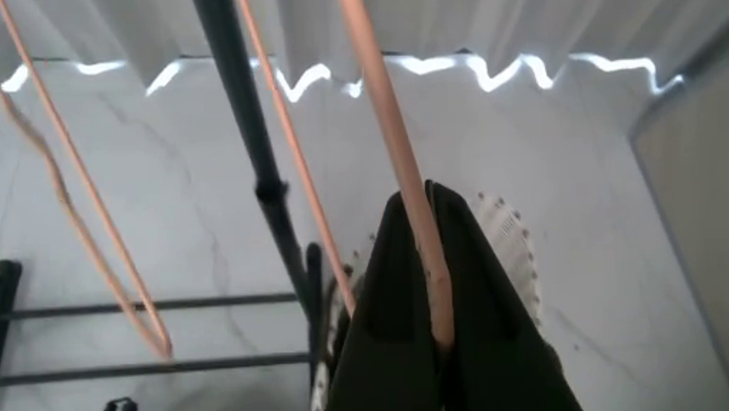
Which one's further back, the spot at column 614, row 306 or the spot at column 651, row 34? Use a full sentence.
Of the spot at column 614, row 306 and the spot at column 651, row 34, the one with the larger depth is the spot at column 651, row 34.

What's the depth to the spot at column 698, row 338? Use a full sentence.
The camera sees the spot at column 698, row 338 at a depth of 3.7 ft.

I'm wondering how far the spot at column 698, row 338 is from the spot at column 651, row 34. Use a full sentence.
The Euclidean distance from the spot at column 651, row 34 to the spot at column 698, row 338 measures 2.9 ft.

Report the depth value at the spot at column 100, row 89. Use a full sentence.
The spot at column 100, row 89 sits 4.4 ft from the camera.

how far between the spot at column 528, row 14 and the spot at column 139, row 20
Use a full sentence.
The spot at column 528, row 14 and the spot at column 139, row 20 sit about 3.3 ft from each other.

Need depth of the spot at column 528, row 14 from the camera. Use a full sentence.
Seen from the camera, the spot at column 528, row 14 lies at a depth of 4.0 ft.

